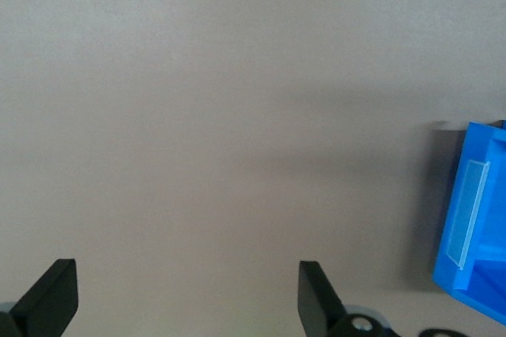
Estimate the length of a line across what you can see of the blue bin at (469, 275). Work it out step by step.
Actual size ≈ 25.0 cm
Opposite edges: (476, 124), (476, 309)
Apparent size = 309 − 124 = 185 px
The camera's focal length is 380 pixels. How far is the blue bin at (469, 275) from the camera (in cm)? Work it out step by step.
Distance = focal length × actual size ÷ apparent size = 380 × 25.0 ÷ 185 = 51.4 cm
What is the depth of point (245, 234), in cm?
59.9
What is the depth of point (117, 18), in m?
0.533
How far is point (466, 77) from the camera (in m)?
0.520
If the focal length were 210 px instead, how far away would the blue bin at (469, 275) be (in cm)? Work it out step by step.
Distance = focal length × actual size ÷ apparent size = 210 × 25.0 ÷ 185 = 28.4 cm
